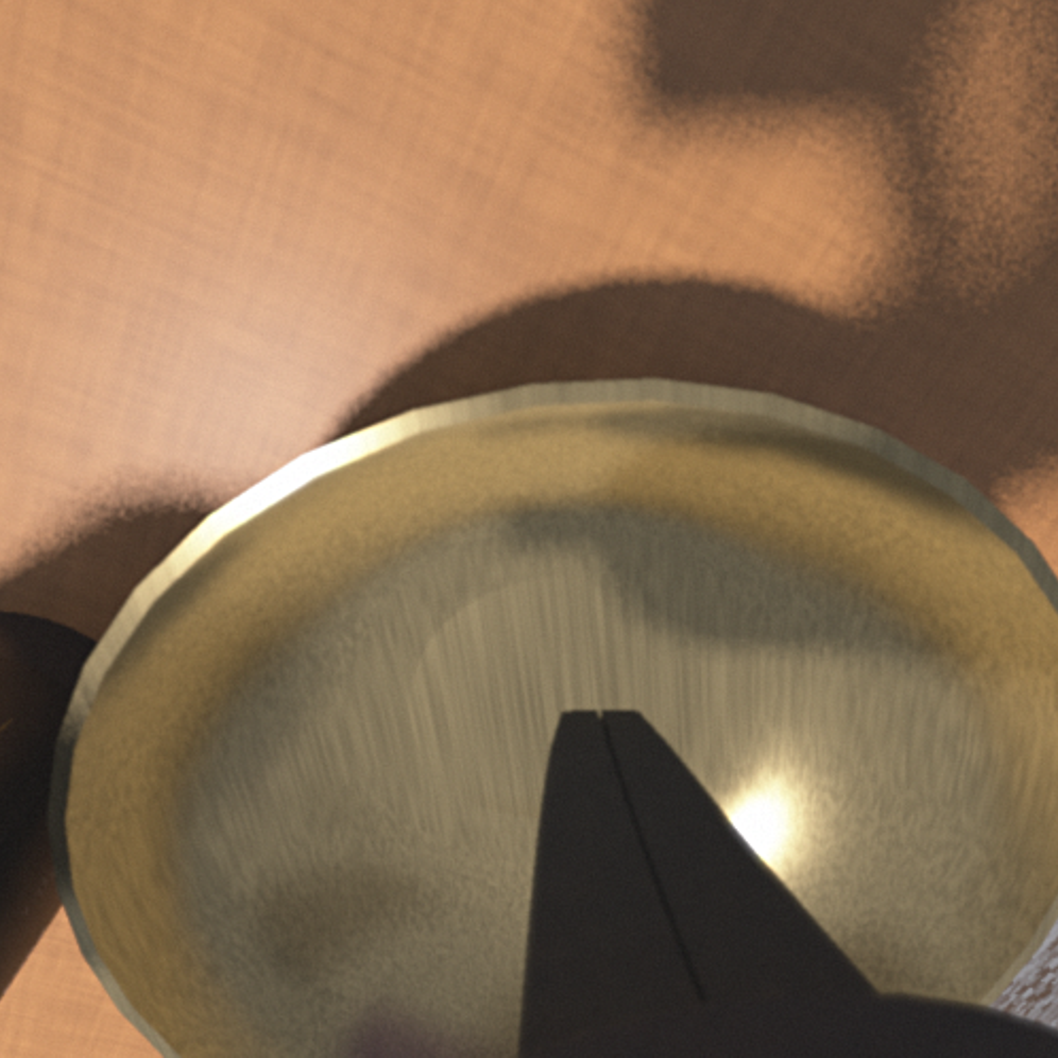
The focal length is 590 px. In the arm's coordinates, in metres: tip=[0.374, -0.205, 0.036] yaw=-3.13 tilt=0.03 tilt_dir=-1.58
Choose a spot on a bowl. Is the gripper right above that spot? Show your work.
Bowl: pixel (515, 583)
Going straight down, the gripper lands at: (566, 598)
Gap right in the picture ≈ -0.013 m
Gap up in the picture ≈ 0.004 m
Picture right, in the arm's axes = (cos(yaw), sin(yaw)) = (cos(-3.13), sin(-3.13)) = (-1.000, -0.012)
Picture up, in the arm's axes = (-sin(yaw), cos(yaw)) = (0.012, -1.000)
Move = gap right × picture right + gap up × picture up = -0.013 × (-1.000, -0.012) + 0.004 × (0.012, -1.000) = (0.013, -0.004) m
Goal = tip + move = (0.374, -0.205) + (0.013, -0.004) = (0.387, -0.209) m
Distance to move = √(0.013² + (-0.004)²) = 0.014 m
Lined up (within 0.02 m)? 0.014 < 0.02, so yes
